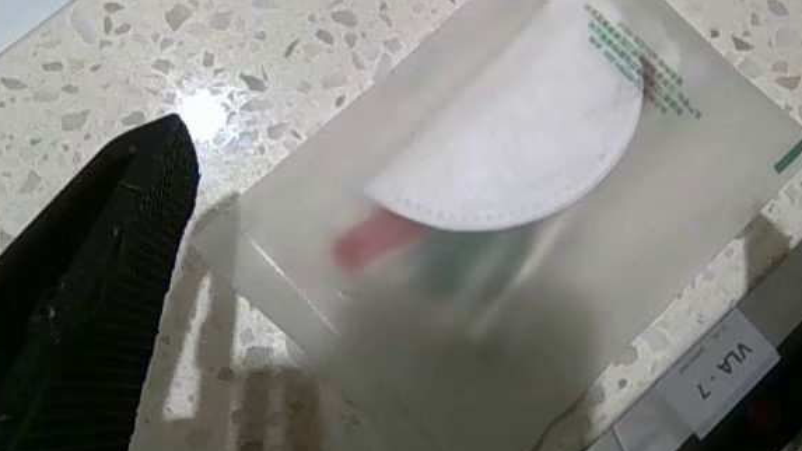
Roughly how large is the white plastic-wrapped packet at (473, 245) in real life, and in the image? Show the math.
Physical span ~ 9.8 cm
Edges: (329, 380), (699, 35)
Apparent span = sqrt((699 - 329)**2 + (380 - 35)**2) = 506 px
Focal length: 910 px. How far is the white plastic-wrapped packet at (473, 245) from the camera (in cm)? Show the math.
Distance = focal length * physical span / apparent span = 910 * 9.8 / 506 = 17.6 cm
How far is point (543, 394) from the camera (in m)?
0.166
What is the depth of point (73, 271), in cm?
10.1
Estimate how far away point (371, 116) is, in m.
0.175
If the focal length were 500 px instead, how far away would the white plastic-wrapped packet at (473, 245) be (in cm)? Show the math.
Distance = focal length * physical span / apparent span = 500 * 9.8 / 506 = 9.7 cm
